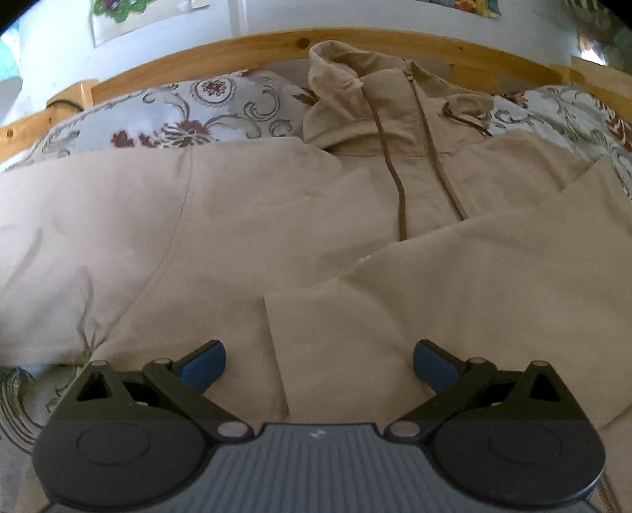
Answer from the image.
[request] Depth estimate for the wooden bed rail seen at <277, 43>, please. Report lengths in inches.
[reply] 14.6 inches
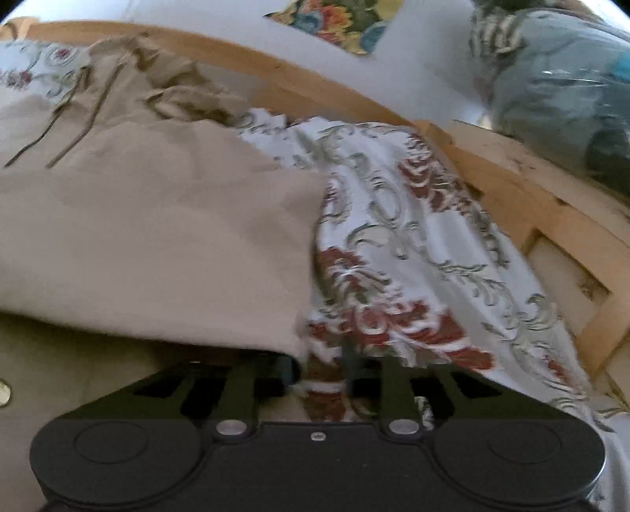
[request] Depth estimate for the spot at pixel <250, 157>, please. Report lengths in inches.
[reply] 11.2 inches
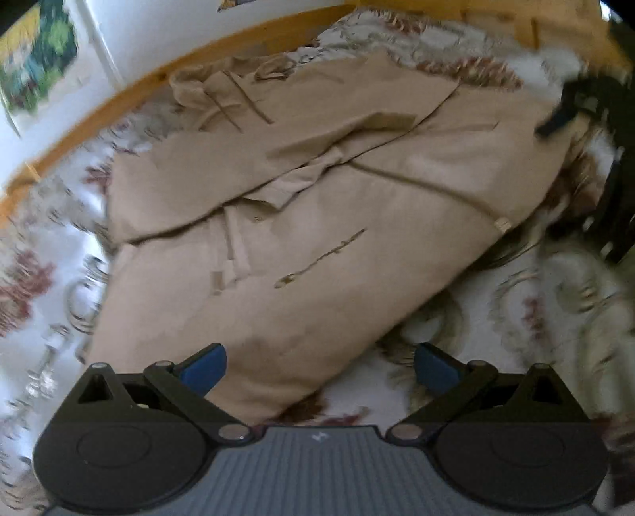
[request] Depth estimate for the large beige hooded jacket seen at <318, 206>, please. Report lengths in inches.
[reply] 9.2 inches
